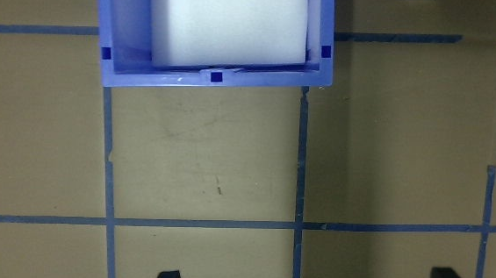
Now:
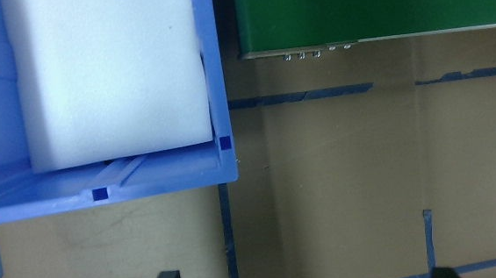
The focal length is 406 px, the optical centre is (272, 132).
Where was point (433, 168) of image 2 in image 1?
out of view
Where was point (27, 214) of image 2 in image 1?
[158, 84]
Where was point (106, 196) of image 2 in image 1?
[221, 80]
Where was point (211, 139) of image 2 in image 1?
[303, 60]
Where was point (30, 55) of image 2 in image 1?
out of view
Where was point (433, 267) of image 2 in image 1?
[487, 222]
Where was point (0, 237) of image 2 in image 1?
[114, 118]
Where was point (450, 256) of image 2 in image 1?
out of view
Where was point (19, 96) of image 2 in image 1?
out of view
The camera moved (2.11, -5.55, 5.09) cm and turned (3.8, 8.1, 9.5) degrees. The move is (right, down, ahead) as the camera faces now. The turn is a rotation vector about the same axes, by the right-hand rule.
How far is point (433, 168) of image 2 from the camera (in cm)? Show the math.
In image 1: out of view, so can't triangulate
Estimated depth ≈ 48.0 cm
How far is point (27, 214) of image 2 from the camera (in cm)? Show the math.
In image 1: (158, 84)
Lens distortion: small
Corrected for the turn = (158, 84) rotated by (-3.8, -8.1, -9.5) degrees = (89, 135)
Parallax in y = 135 - 214 = -79 px
Pixels from centre = 135 - 132 = 3 px
Depth = (focal length · move down - pixels from centre · move ahead) / parallax = (406 · (-5.55) - 3 · 5.09) / (-79) = (-2253.3 - 15.27) / (-79) = -2268.57 / (-79) = 28.7 cm
